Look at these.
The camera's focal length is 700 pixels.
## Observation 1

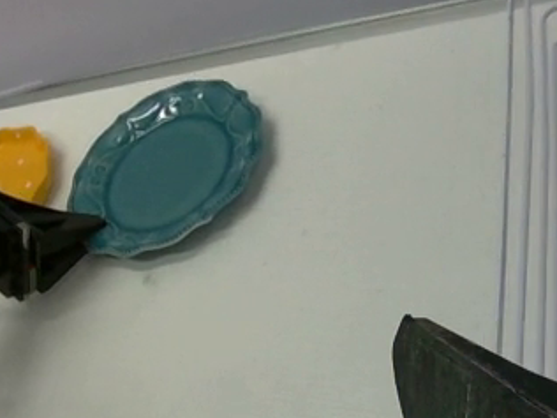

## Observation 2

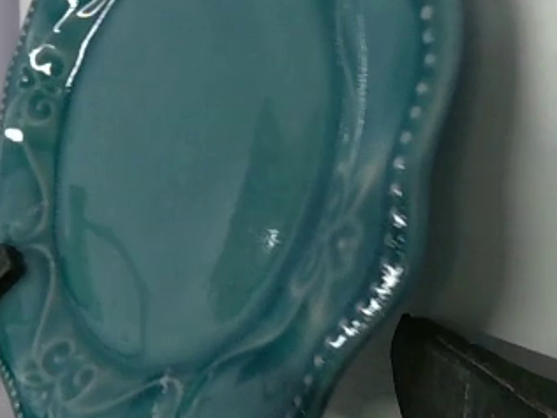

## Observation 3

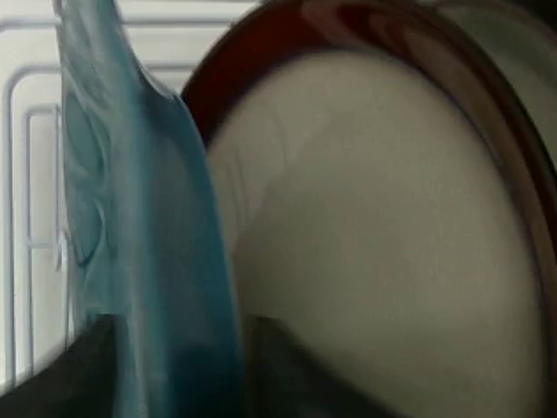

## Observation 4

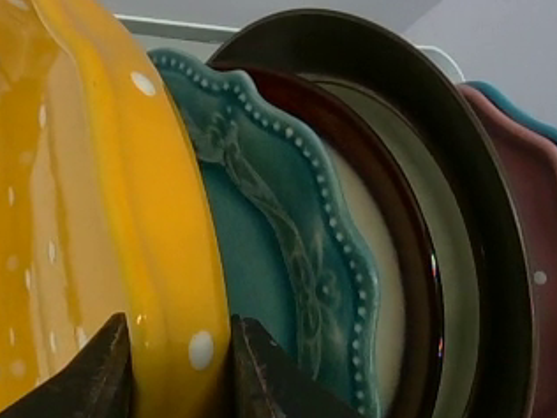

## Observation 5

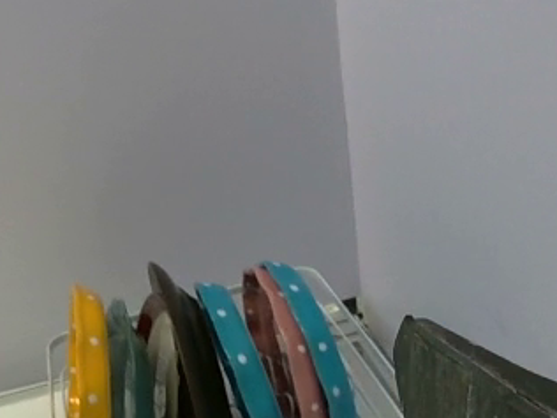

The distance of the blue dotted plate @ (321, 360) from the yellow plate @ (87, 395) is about 0.190 metres.
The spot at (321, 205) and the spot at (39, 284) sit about 0.353 metres from each other.
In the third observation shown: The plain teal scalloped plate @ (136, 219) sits 0.129 metres from the camera.
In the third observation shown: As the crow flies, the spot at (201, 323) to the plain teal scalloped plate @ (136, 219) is 0.024 metres.
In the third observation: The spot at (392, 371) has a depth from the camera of 0.172 metres.
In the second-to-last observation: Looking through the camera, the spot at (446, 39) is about 0.552 metres away.
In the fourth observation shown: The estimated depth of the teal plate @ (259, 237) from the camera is 0.230 metres.
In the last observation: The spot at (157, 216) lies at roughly 0.803 metres from the camera.
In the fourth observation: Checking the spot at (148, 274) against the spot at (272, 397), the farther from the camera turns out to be the spot at (148, 274).
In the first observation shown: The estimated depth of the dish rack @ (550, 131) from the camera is 0.516 metres.
